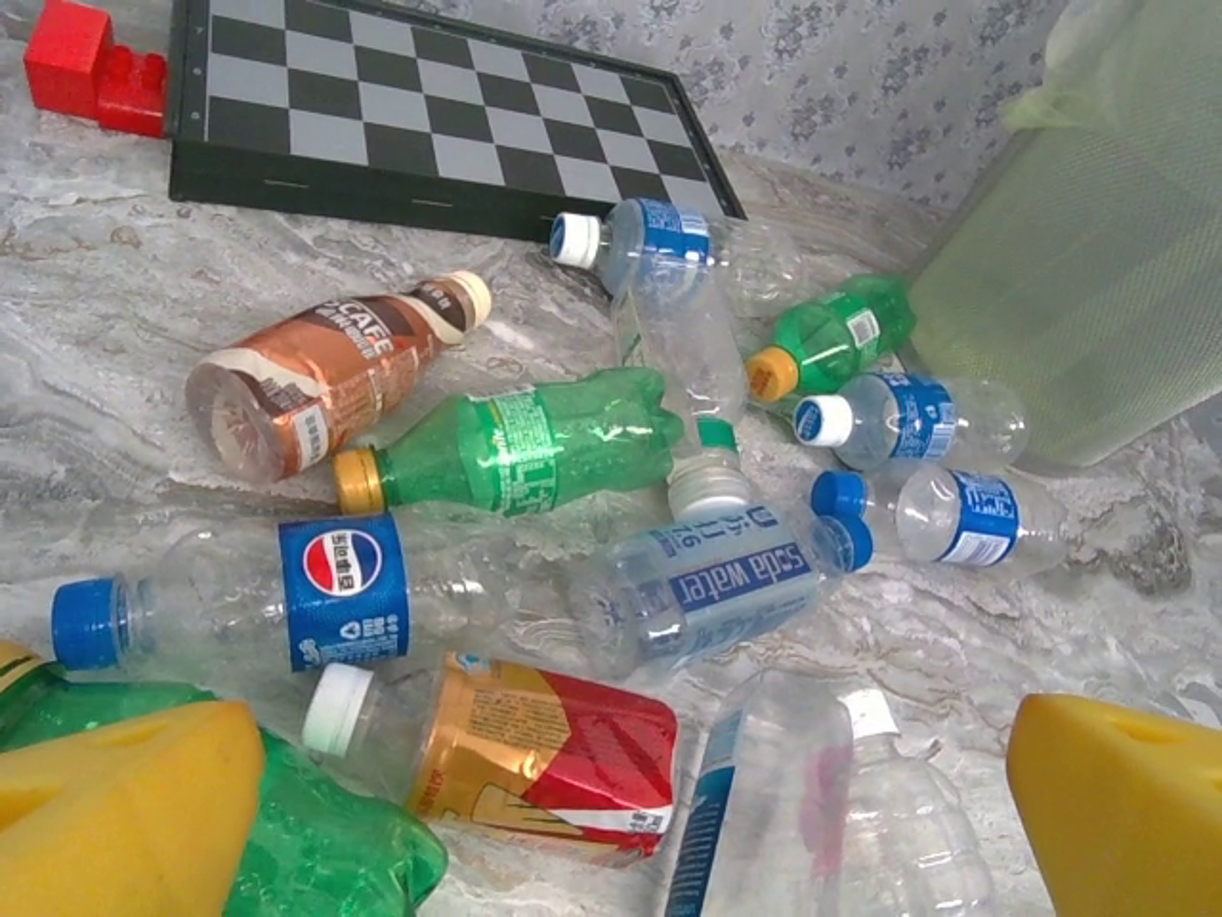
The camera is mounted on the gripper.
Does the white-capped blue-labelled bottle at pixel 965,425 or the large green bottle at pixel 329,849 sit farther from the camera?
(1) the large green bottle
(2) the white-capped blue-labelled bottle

2

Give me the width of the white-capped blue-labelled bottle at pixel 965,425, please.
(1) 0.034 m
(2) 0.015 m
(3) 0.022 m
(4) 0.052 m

4

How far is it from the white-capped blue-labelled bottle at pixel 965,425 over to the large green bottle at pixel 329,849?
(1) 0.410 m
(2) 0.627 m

1

